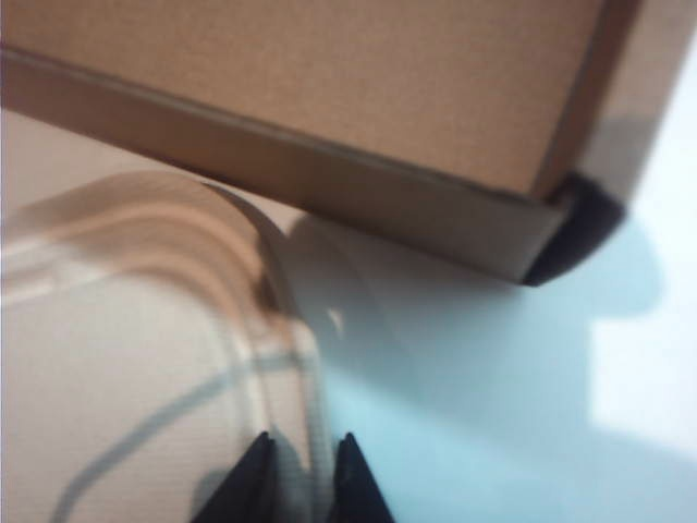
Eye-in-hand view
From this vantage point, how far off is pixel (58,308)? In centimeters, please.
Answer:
12.2 cm
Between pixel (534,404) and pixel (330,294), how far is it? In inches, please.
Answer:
1.9 in
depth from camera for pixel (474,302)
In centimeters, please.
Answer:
10.6 cm
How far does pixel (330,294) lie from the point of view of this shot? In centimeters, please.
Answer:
11.4 cm
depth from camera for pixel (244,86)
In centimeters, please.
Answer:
13.3 cm
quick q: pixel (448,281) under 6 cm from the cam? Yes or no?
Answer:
no
